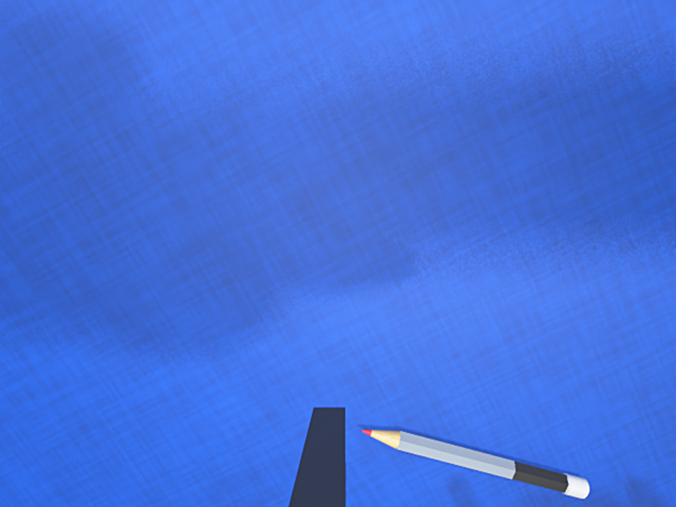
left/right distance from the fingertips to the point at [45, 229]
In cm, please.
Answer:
left by 15.9 centimeters
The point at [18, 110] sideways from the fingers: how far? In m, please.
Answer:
left by 0.163 meters
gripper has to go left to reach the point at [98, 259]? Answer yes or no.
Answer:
yes
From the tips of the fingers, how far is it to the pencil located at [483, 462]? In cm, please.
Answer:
14.2 centimeters
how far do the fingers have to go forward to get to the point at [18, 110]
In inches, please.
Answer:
4.4 inches
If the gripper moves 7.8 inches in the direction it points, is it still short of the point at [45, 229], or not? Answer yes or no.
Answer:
no
